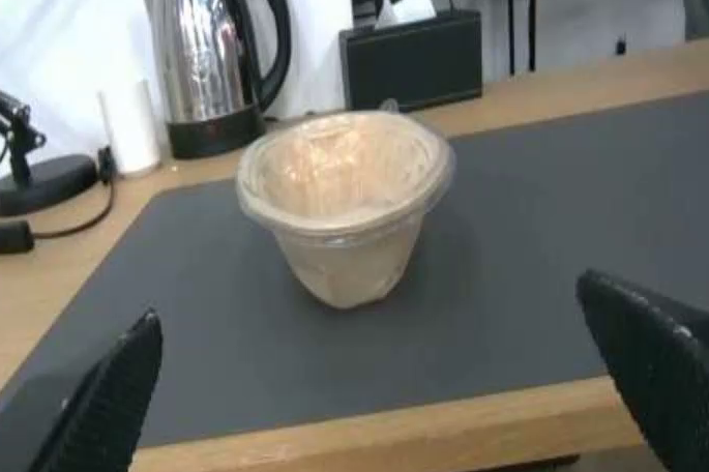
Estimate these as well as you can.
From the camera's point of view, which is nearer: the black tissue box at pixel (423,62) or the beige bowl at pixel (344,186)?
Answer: The beige bowl
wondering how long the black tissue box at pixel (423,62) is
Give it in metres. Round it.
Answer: 0.20 m
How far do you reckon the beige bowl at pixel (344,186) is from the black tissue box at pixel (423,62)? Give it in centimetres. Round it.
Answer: 36 cm
